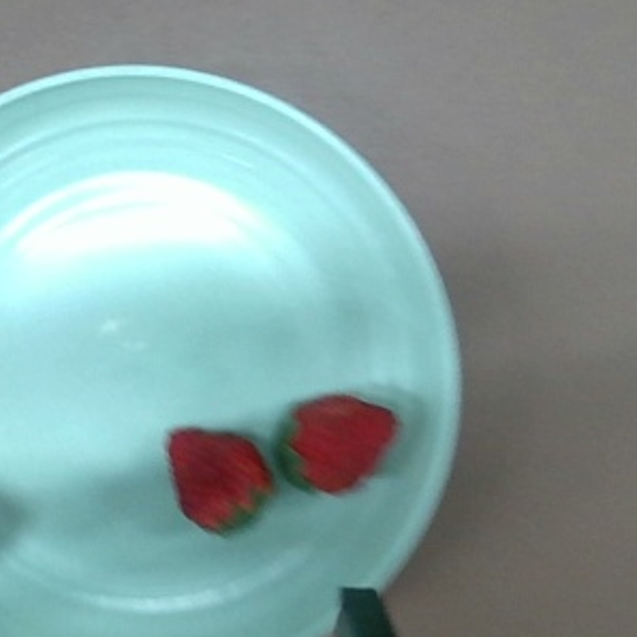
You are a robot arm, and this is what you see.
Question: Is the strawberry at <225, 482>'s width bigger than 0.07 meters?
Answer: no

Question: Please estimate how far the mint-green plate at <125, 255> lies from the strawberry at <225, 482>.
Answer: 8.0 centimeters

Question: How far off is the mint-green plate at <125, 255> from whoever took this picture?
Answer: 27.1 centimeters

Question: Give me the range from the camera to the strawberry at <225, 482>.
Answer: 25.9 centimeters

